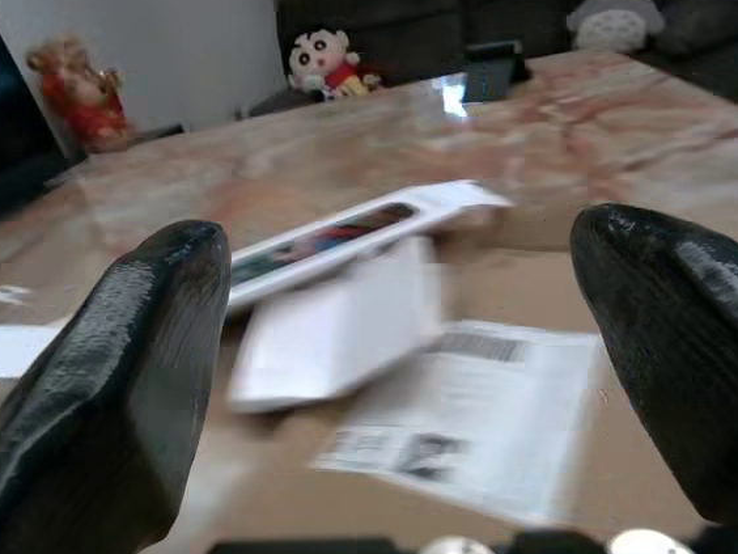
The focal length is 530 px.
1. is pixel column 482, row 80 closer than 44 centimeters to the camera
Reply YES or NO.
NO.
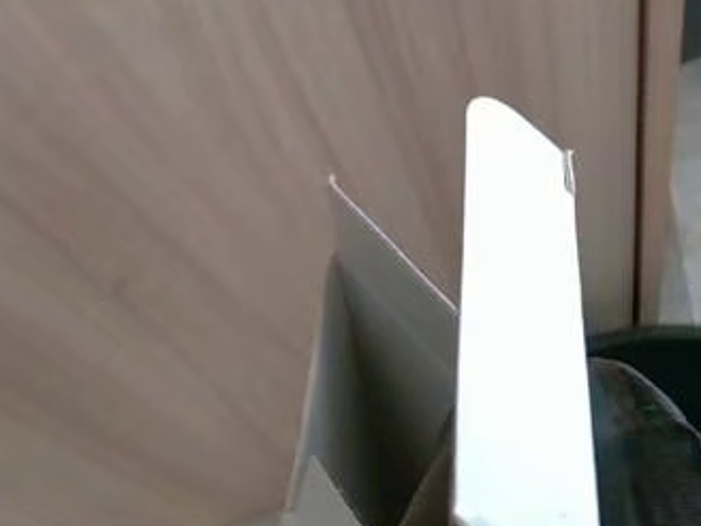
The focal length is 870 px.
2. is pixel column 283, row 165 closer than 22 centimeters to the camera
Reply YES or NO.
NO.
